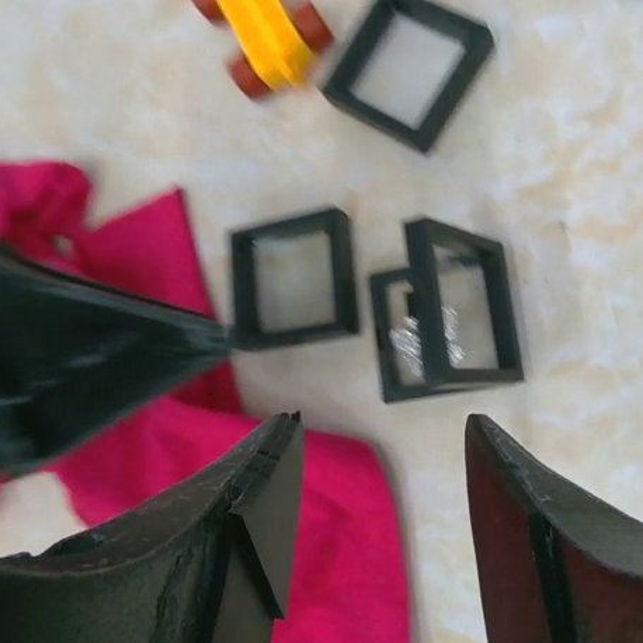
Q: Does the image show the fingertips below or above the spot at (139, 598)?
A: In the image, the fingertips are above the spot at (139, 598).
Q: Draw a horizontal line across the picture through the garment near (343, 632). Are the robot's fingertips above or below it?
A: In the picture, the robot's fingertips are above the garment near (343, 632).
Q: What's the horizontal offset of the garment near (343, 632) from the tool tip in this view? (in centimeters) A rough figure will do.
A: About 2 centimeters left.
